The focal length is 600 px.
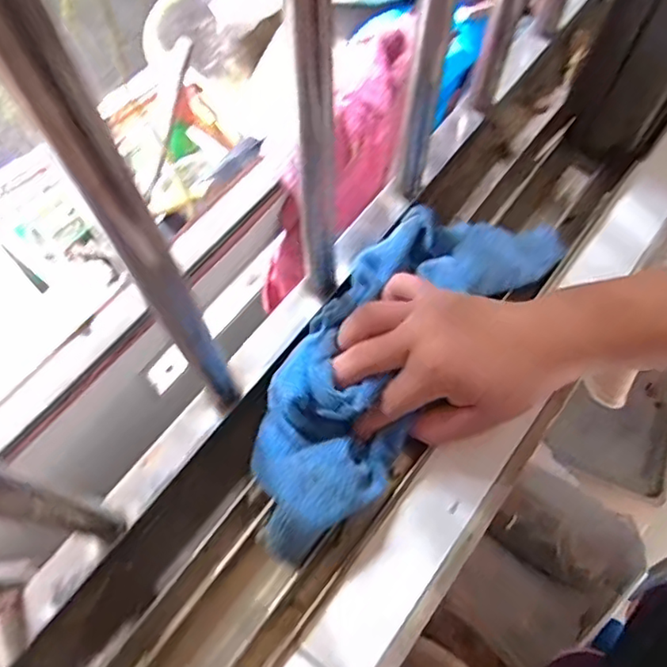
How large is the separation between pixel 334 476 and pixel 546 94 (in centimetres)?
37.5

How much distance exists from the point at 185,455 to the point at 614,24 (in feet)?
1.330

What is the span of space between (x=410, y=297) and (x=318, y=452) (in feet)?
0.375

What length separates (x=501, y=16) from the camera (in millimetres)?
419

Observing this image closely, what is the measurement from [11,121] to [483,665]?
1739 mm

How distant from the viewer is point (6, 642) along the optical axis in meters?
0.337

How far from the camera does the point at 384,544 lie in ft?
1.205

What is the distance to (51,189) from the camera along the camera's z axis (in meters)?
0.824

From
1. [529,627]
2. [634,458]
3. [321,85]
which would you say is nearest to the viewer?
[321,85]

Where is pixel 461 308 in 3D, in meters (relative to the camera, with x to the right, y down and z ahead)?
(0.078, -0.015, 0.368)

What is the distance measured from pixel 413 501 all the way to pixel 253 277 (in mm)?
421

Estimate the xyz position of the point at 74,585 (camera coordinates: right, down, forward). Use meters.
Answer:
(-0.151, 0.148, 0.353)

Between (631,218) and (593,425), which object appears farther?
(593,425)

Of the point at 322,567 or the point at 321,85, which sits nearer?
the point at 321,85

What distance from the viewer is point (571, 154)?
50.2 centimetres

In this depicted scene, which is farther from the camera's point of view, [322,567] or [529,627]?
[529,627]

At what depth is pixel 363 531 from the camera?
0.375m

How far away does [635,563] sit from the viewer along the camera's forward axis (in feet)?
3.072

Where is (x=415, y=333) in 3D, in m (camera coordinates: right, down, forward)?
(0.048, 0.000, 0.357)

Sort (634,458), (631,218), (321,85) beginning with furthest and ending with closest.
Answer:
1. (634,458)
2. (631,218)
3. (321,85)

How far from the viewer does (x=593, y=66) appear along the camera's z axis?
45.1cm

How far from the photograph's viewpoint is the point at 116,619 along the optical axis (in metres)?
0.369

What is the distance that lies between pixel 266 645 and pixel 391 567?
8.7 cm
